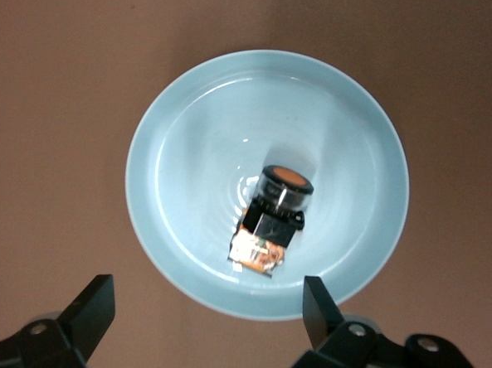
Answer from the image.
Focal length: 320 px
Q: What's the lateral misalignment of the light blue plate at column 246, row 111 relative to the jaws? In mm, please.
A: right 21 millimetres
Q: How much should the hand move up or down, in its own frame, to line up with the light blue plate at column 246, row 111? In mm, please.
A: up 98 millimetres
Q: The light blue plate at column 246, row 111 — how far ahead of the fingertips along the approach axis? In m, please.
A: approximately 0.06 metres
